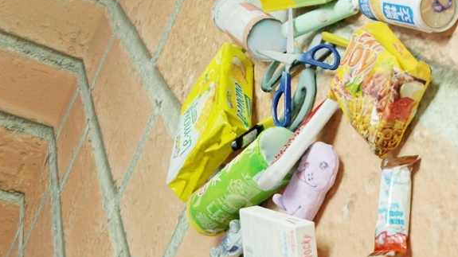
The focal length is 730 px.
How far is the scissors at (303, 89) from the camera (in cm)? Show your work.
Edges: (328, 43), (275, 125)
True size parallel to the image plane ≈ 13.6 cm
Apparent size = sqrt((328 - 275)^2 + (125 - 43)^2) = 98 px
Depth = focal length * true size / apparent size = 730 * 13.6 / 98 = 101.3 cm
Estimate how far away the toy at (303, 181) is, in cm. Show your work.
Edges: (335, 150), (288, 214)
True size parallel to the image plane ≈ 9.2 cm
Apparent size = sqrt((335 - 288)^2 + (214 - 150)^2) = 79 px
Depth = focal length * true size / apparent size = 730 * 9.2 / 79 = 85.0 cm
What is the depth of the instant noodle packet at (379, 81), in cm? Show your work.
Edges: (372, 22), (384, 157)
True size parallel to the image plane ≈ 14.4 cm
Apparent size = sqrt((384 - 372)^2 + (157 - 22)^2) = 136 px
Depth = focal length * true size / apparent size = 730 * 14.4 / 136 = 77.3 cm
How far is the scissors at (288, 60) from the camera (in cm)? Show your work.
Edges: (333, 45), (274, 125)
True size parallel to the image plane ≈ 13.2 cm
Apparent size = sqrt((333 - 274)^2 + (125 - 45)^2) = 99 px
Depth = focal length * true size / apparent size = 730 * 13.2 / 99 = 97.3 cm
